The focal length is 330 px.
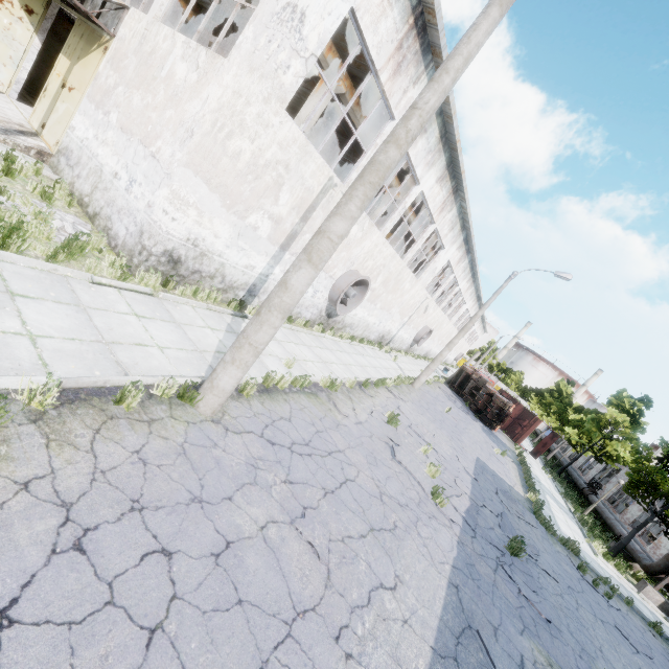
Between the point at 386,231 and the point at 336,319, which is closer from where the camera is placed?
the point at 386,231

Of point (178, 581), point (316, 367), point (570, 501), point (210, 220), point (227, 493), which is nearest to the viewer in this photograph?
point (178, 581)

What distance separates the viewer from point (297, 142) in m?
8.89

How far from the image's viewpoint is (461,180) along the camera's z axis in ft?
53.1

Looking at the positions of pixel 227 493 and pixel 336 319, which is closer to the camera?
pixel 227 493

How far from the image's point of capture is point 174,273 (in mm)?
8883

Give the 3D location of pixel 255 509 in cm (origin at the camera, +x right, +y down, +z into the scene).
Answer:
(-112, 249, 475)

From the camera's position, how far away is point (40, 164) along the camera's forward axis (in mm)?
9398

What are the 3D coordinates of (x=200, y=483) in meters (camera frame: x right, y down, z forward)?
(-1.81, 2.00, 4.50)

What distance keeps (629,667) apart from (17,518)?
43.8 feet

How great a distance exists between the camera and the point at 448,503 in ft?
28.3

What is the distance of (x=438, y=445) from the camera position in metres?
13.6

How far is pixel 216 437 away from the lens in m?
5.46

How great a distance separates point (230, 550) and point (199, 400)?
244 cm

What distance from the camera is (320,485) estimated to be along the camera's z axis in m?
6.21

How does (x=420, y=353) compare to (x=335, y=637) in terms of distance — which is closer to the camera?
(x=335, y=637)

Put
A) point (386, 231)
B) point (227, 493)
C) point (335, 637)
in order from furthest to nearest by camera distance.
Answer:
point (386, 231) > point (227, 493) > point (335, 637)

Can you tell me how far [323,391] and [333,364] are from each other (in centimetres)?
327

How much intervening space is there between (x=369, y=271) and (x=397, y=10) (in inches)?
375

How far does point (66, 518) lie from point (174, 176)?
745 centimetres

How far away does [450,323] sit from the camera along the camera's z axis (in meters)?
38.8

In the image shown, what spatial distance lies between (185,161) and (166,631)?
8.55 meters

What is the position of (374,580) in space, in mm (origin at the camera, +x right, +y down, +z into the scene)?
(617, 3772, 5125)
